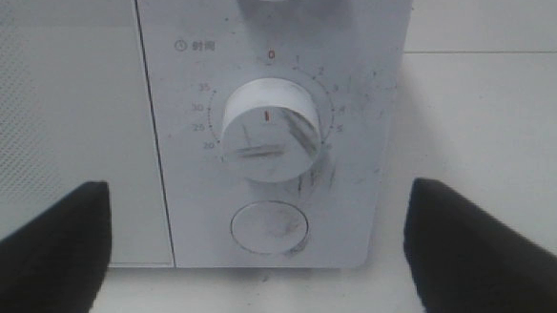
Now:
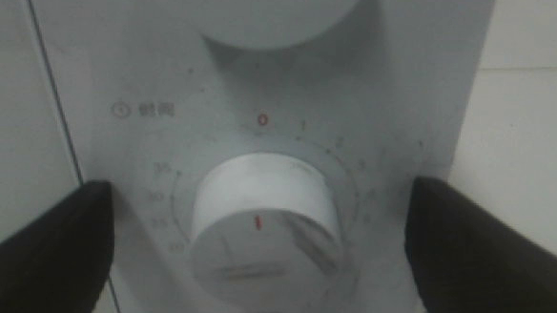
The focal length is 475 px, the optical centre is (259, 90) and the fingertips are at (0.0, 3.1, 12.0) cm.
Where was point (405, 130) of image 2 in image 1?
[364, 64]
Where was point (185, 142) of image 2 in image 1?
[220, 69]
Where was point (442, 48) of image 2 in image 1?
[385, 7]
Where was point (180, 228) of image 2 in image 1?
[213, 131]
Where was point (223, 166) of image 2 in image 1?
[244, 86]
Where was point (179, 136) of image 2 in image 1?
[217, 65]
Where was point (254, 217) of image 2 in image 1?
[264, 112]
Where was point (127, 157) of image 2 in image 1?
[181, 79]
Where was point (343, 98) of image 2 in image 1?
[324, 40]
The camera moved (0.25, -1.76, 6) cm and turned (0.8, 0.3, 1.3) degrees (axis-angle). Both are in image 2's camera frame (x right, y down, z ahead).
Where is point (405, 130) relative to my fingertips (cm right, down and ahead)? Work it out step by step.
Same point in image 1: (364, 64)
Lens distortion: small
With the camera's turn undone = (364, 64) rotated by (-0.8, -0.3, -1.3) degrees = (361, 68)
Parallax in y = 68 - 130 = -62 px
Pixels from centre = 68 - 90 = -22 px
Depth = (focal length * move down - pixels from centre * move ahead) / parallax = (475 * (-1.76) - (-22) * 6) / (-62) = (-836 - (-132)) / (-62) = -704 / (-62) = 11.4 cm
Right of the camera = (x - centre x) * depth / focal length = (405 - 259) * 11.4 / 475 = 3.5 cm
Down from the camera = (y - centre y) * depth / focal length = (130 - 90) * 11.4 / 475 = 1.0 cm
Offset = (right, down, depth) - fingertips = (3.5, 1.0, 11.4) - (0.0, 3.1, 12.0) = (3.5, -2.1, -0.6) cm
Between the fingers? no
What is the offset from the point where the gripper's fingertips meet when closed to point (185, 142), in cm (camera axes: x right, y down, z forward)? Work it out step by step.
Same point in image 1: (220, 69)
Lens distortion: small
With the camera's turn undone = (220, 69) rotated by (-0.8, -0.3, -1.3) degrees = (217, 77)
Parallax in y = 77 - 142 = -65 px
Pixels from centre = 77 - 90 = -13 px
Depth = (focal length * move down - pixels from centre * move ahead) / parallax = (475 * (-1.76) - (-13) * 6) / (-65) = (-836 - (-78)) / (-65) = -758 / (-65) = 11.7 cm
Right of the camera = (x - centre x) * depth / focal length = (185 - 259) * 11.7 / 475 = -1.8 cm
Down from the camera = (y - centre y) * depth / focal length = (142 - 90) * 11.7 / 475 = 1.3 cm
Offset = (right, down, depth) - fingertips = (-1.8, 1.3, 11.7) - (0.0, 3.1, 12.0) = (-1.8, -1.8, -0.3) cm
Between the fingers? no
